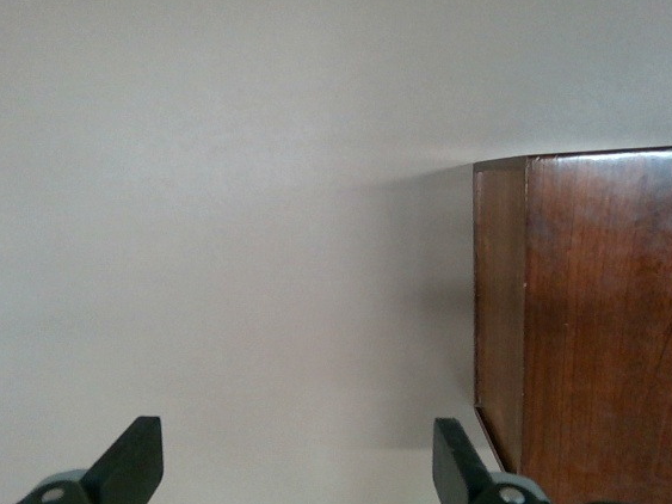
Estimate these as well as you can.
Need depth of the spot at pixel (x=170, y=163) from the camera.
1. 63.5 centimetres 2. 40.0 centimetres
1.
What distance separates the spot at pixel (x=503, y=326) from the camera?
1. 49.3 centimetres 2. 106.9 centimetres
1.
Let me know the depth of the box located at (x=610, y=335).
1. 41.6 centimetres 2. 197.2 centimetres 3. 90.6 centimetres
1.
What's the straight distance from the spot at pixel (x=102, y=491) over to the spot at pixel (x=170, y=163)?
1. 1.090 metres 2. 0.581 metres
2.
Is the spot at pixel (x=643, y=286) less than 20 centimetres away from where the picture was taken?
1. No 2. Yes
1.
